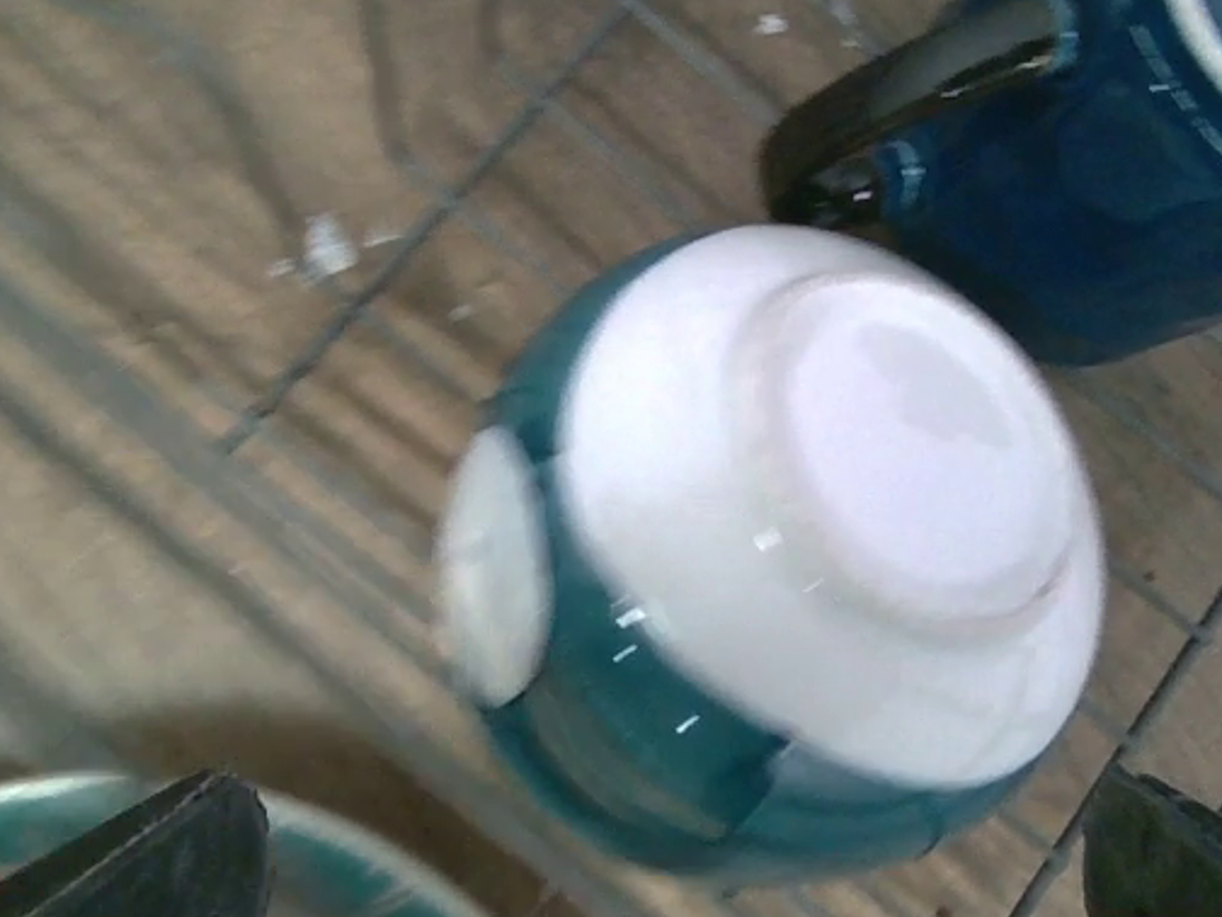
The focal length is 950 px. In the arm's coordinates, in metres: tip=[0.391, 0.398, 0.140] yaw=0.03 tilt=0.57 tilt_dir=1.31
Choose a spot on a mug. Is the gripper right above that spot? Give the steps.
Mug: pixel (769, 537)
Spot straight below the gripper: (633, 773)
Gap right in the image: about 0.016 m
Gap up in the image: about 0.031 m
Image right, in the arm's axes = (cos(yaw), sin(yaw)) = (cos(0.03), sin(0.03)) = (1.000, 0.030)
Image up, in the arm's axes = (-sin(yaw), cos(yaw)) = (-0.030, 1.000)
Move = gap right * image right + gap up * image up = 0.016 * (1.000, 0.030) + 0.031 * (-0.030, 1.000) = (0.015, 0.031) m
Goal = tip + move = (0.391, 0.398) + (0.015, 0.031) = (0.406, 0.429) m
Distance to move = sqrt(0.015^2 + 0.031^2) = 0.034 m
Lined up (within 0.02 m)? 0.034 >= 0.02, so no
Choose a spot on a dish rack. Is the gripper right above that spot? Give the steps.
Dish rack: pixel (398, 234)
Spot straight below the gripper: (633, 773)
Gap right in the image: about -0.042 m
Gap up in the image: about 0.104 m
Image right, in the arm's axes = (cos(yaw), sin(yaw)) = (cos(0.03), sin(0.03)) = (1.000, 0.030)
Image up, in the arm's axes = (-sin(yaw), cos(yaw)) = (-0.030, 1.000)
Move = gap right * image right + gap up * image up = -0.042 * (1.000, 0.030) + 0.104 * (-0.030, 1.000) = (-0.045, 0.103) m
Goal = tip + move = (0.391, 0.398) + (-0.045, 0.103) = (0.346, 0.501) m
Distance to move = sqrt((-0.045)^2 + 0.103^2) = 0.112 m
Lined up (within 0.02 m)? 0.112 >= 0.02, so no
